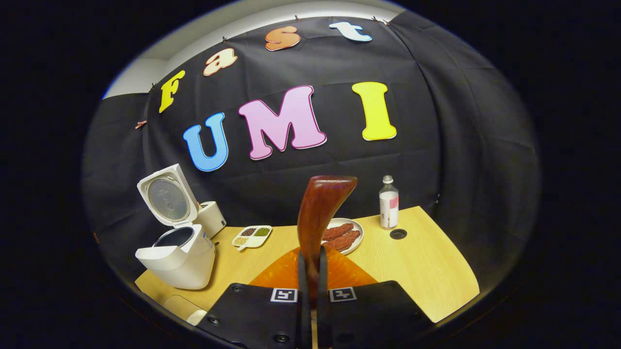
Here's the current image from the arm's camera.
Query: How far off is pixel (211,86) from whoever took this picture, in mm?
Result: 578 mm
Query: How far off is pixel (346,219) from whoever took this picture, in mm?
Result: 506 mm
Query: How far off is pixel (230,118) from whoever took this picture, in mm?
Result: 626 mm
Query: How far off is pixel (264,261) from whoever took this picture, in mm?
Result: 406 mm
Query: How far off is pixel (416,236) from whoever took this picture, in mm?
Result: 339 mm
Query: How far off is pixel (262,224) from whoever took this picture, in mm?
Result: 770 mm
